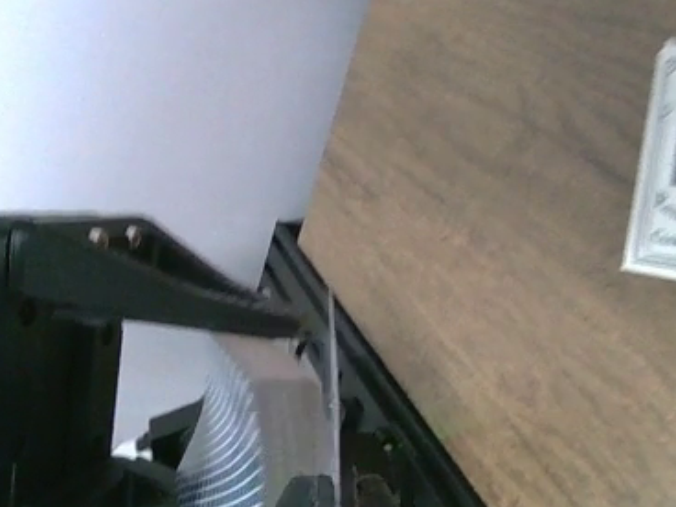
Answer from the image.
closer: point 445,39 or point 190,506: Point 190,506.
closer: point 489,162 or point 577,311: Point 577,311.
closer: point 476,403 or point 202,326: Point 202,326.
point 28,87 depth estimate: 558 millimetres.
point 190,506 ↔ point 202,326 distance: 55 millimetres.
